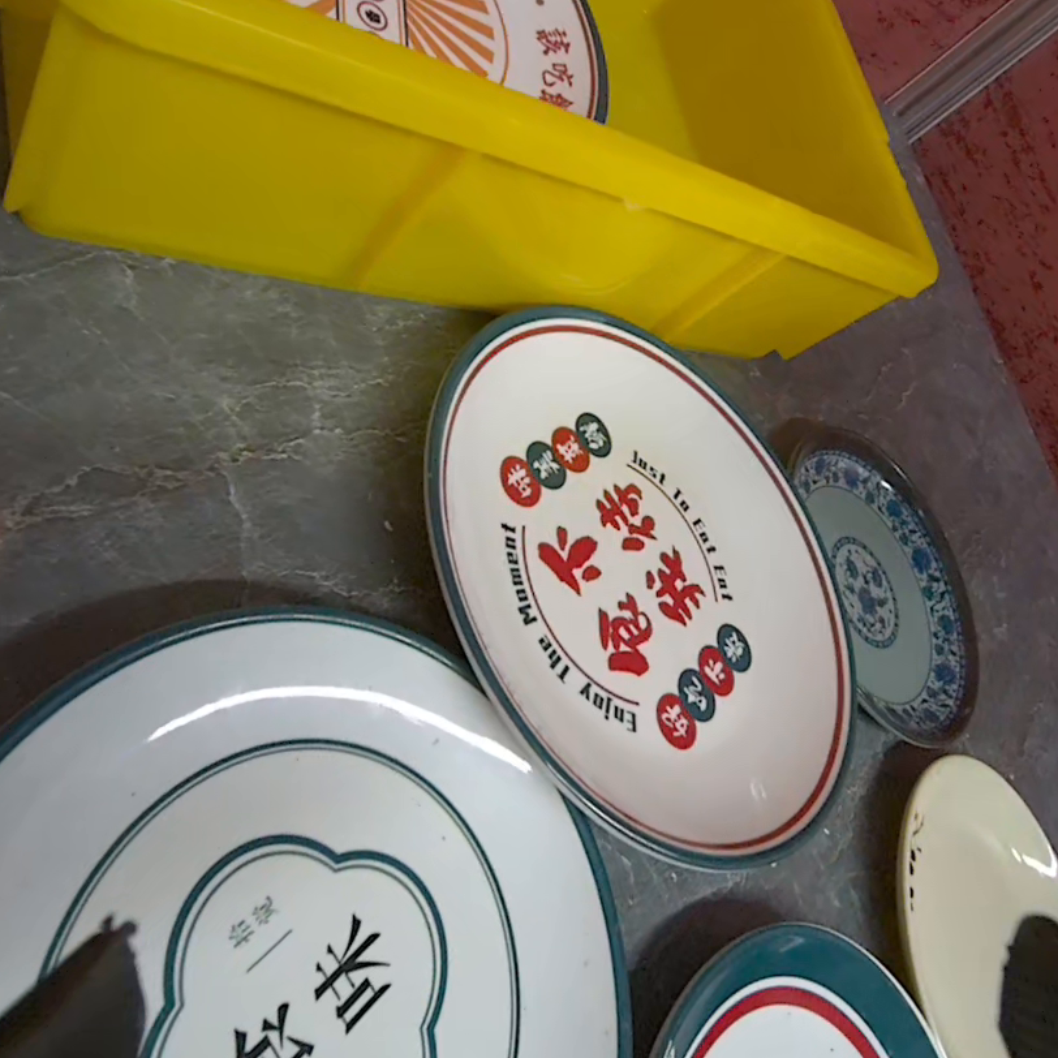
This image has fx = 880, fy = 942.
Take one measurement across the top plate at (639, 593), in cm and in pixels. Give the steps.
Actual size ≈ 19.3 cm
Edge pixels: (504, 320), (770, 852)
Size in the image = sqrt((770 - 504)^2 + (852 - 320)^2) = 595 px
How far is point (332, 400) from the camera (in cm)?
28.3
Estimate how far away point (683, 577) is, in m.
0.351
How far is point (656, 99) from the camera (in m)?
0.490
